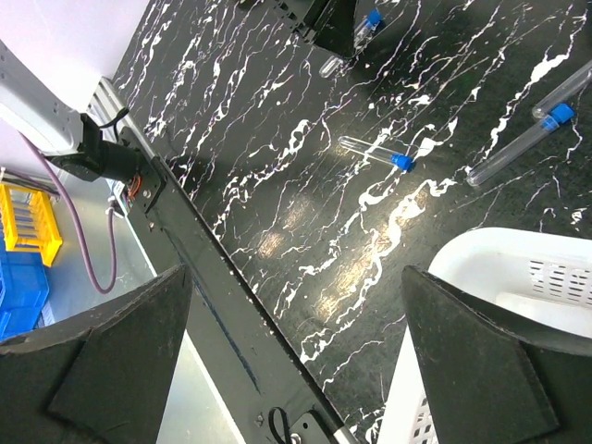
> Tell me how much farther the gripper must advance to line up with the blue cap at (401, 161). Tell me briefly.
About 7.4 inches.
> Are the gripper fingertips closer than 9.3 inches to the white basket at (535, 275)?
Yes.
> Sideways, where's the blue cap at (401, 161) compared to the fingertips? Tell me briefly.
3.9 inches right.
